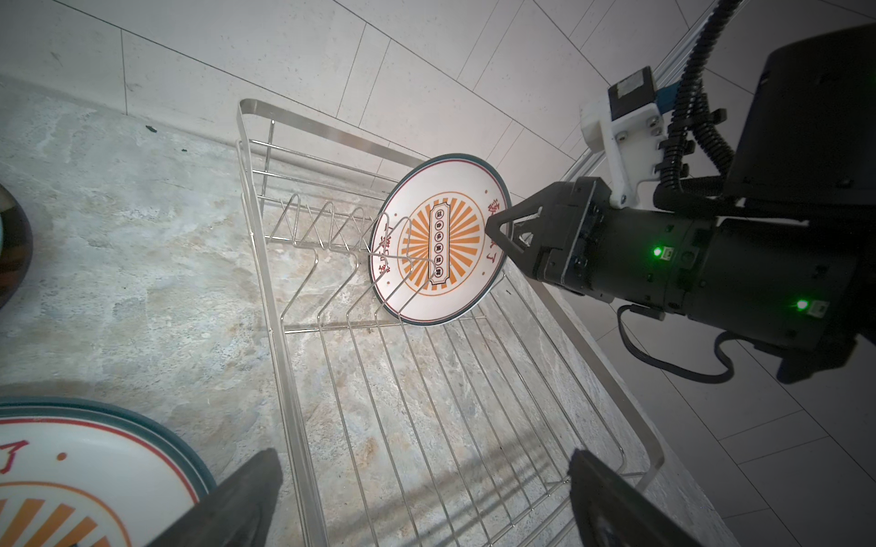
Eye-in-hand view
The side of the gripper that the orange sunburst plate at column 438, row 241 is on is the right.
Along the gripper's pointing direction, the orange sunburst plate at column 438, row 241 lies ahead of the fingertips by 10.3 inches.
